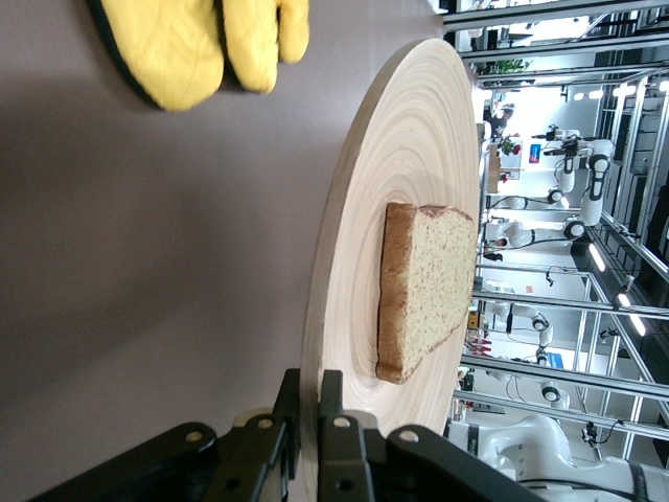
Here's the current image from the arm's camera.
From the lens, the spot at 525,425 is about 0.89 metres away.
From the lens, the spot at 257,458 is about 0.10 metres away.
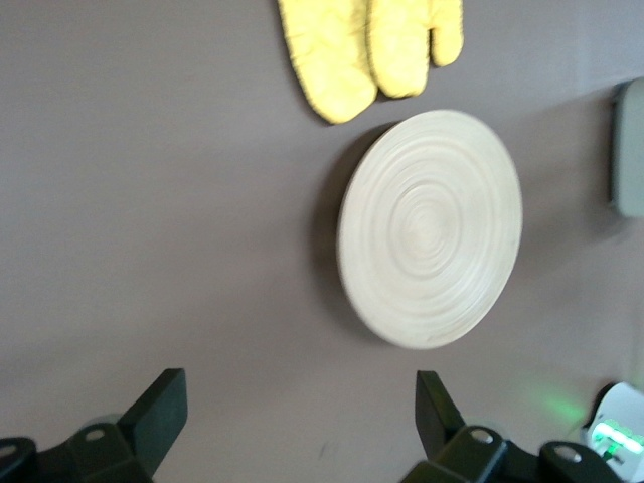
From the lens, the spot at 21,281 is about 0.33 metres away.
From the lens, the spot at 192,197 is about 0.38 metres away.
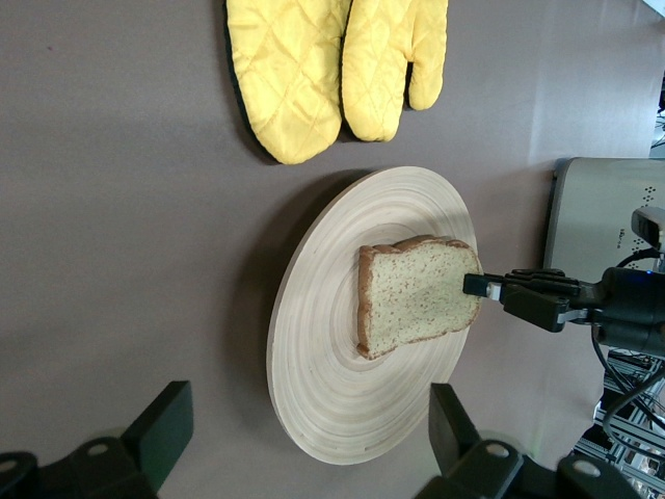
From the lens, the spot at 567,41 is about 0.65 metres away.
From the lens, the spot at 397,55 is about 0.36 metres away.
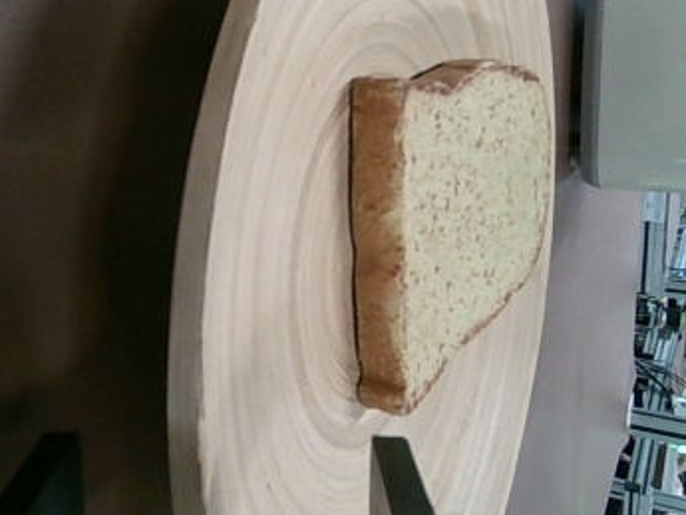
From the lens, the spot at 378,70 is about 0.25 metres away.
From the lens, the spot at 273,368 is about 0.21 metres away.
